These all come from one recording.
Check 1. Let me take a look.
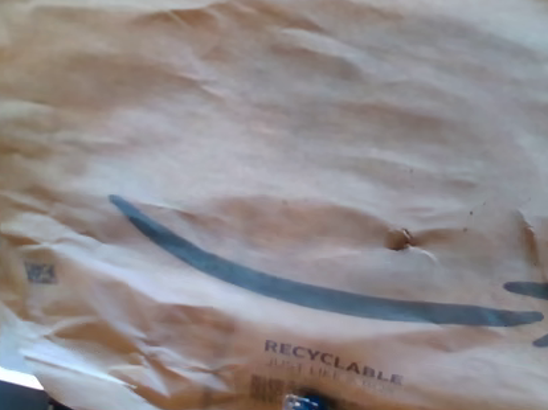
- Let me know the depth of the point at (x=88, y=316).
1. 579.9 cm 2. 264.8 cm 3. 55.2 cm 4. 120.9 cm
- 3
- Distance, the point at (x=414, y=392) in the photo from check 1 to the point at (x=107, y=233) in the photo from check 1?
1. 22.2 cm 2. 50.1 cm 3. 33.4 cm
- 1
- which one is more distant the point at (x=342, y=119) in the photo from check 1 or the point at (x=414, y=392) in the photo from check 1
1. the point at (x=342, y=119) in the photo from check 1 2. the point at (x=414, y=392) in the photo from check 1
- 2
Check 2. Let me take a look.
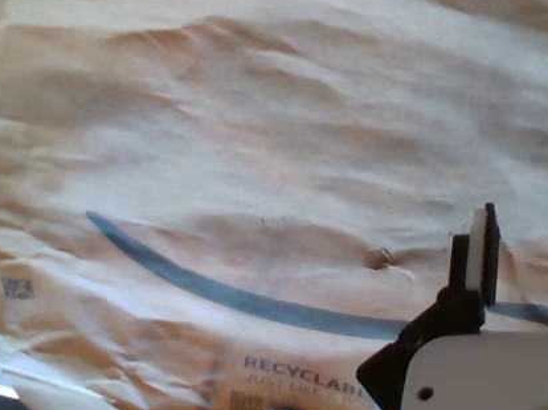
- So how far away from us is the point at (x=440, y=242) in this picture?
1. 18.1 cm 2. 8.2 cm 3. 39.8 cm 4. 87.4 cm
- 3
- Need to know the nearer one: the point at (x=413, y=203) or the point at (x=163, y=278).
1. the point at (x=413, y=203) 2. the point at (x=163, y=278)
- 1
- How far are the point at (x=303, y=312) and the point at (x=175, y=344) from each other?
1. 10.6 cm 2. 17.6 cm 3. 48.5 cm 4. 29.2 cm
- 1
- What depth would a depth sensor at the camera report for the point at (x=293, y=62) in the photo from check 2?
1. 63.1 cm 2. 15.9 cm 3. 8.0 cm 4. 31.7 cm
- 4
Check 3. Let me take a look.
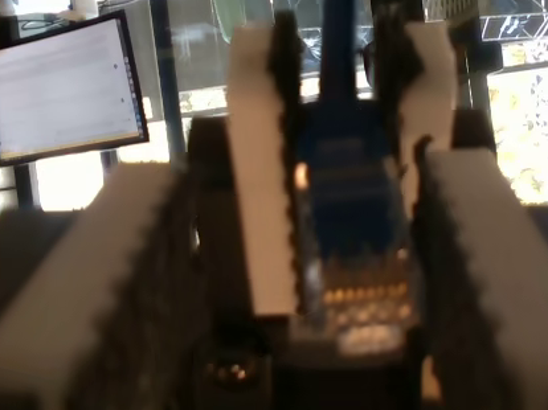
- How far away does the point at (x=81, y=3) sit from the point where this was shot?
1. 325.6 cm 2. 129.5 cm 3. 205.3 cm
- 3
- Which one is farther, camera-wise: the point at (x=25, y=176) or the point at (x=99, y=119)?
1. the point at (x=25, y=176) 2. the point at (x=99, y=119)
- 1
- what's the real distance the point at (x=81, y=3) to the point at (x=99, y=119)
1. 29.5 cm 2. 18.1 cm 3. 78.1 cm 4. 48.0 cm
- 1
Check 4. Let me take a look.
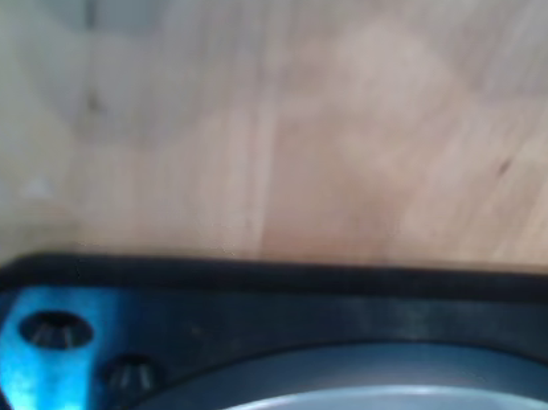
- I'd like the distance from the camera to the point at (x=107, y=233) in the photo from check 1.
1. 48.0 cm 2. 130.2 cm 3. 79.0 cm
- 1
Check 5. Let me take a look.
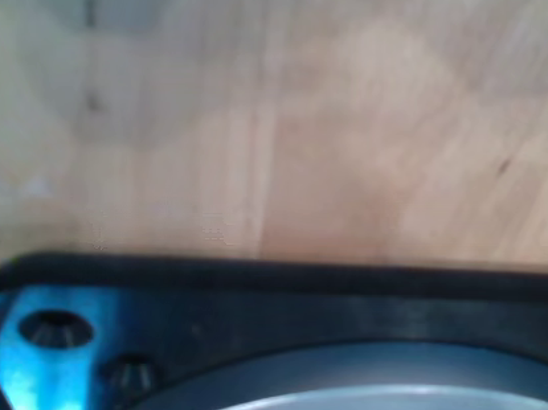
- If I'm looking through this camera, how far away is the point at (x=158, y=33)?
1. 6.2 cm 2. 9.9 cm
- 2
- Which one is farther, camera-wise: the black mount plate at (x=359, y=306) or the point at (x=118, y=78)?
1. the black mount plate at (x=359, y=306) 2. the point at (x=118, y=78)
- 1
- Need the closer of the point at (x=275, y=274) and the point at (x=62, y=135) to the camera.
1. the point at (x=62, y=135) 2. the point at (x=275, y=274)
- 1
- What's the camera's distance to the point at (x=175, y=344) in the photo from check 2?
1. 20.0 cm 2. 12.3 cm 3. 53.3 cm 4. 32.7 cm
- 3
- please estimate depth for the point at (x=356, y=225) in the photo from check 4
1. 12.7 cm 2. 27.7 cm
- 1
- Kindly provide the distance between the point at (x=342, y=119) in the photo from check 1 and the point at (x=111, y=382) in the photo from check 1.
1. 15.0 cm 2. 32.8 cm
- 2
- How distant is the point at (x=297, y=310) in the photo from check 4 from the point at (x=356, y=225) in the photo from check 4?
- 1.8 cm
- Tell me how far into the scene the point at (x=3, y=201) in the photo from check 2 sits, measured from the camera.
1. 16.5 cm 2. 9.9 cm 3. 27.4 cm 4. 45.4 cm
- 4
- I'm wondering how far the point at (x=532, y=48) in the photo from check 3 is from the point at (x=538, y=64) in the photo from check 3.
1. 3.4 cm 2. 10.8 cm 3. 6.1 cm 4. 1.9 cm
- 3
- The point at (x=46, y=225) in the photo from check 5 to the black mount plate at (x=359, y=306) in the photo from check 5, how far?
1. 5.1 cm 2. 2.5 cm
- 1
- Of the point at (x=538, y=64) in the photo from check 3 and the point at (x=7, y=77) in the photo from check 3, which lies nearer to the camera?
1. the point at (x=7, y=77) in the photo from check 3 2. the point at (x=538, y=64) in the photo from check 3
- 1
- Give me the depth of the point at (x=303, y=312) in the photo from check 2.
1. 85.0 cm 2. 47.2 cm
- 2
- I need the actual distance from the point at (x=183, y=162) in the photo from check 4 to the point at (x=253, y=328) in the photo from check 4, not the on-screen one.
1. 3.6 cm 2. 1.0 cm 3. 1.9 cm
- 1
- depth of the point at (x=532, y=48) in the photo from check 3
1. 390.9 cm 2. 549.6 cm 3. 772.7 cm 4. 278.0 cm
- 4
